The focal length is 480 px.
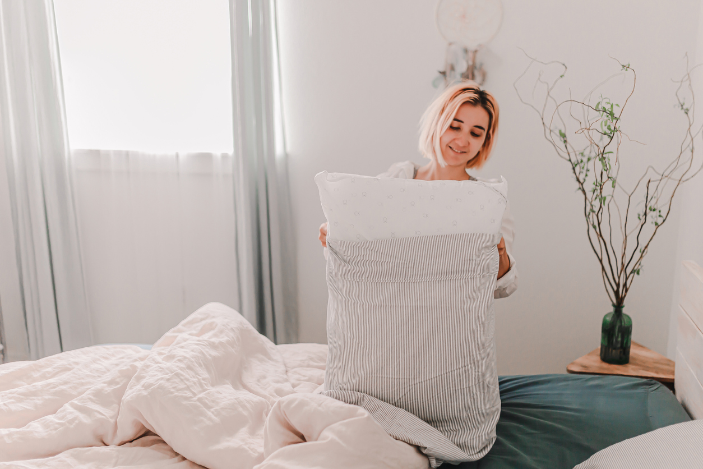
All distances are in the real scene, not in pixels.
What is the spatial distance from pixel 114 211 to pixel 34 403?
1540mm

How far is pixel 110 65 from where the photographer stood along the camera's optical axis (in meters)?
2.32

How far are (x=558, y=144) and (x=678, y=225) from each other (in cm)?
58

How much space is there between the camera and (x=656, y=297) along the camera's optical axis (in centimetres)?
202

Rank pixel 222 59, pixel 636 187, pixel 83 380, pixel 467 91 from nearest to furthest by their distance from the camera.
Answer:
pixel 83 380, pixel 467 91, pixel 636 187, pixel 222 59

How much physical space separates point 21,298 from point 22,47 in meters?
1.18

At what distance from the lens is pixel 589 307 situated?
6.93 feet

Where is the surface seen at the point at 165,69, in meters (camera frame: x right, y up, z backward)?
(-0.88, 0.78, -2.29)

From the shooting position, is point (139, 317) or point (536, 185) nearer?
point (536, 185)

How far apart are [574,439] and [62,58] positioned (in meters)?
2.62

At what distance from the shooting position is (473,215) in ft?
3.24

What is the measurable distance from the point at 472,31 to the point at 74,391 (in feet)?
6.21

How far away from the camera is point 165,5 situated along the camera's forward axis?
224 centimetres

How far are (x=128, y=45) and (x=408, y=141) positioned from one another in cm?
140

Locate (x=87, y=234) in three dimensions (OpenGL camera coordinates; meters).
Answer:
(-1.34, 0.00, -2.46)

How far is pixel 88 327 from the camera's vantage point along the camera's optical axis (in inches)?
96.0

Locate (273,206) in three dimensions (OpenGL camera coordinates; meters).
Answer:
(-0.36, 0.13, -2.25)

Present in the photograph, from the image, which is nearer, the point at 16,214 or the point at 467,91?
the point at 467,91

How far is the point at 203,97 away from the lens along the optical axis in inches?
90.7

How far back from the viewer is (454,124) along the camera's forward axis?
4.77 ft

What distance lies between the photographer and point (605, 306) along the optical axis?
209 centimetres

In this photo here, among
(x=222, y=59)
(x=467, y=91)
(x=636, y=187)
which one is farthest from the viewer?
(x=222, y=59)

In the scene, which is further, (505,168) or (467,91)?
(505,168)
